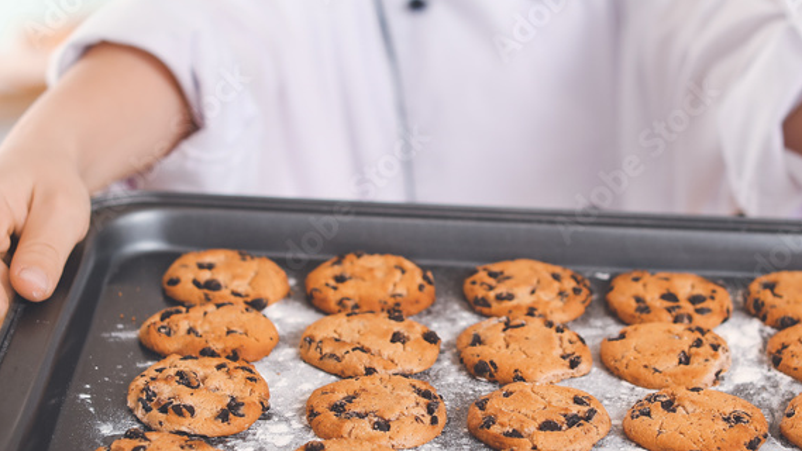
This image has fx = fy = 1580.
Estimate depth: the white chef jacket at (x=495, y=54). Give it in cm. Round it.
~91cm.

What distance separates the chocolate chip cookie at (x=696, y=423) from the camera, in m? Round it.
~0.59m.

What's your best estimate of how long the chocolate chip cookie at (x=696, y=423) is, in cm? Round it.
~5cm.

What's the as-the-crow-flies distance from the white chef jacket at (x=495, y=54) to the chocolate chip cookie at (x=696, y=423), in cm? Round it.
~38cm.

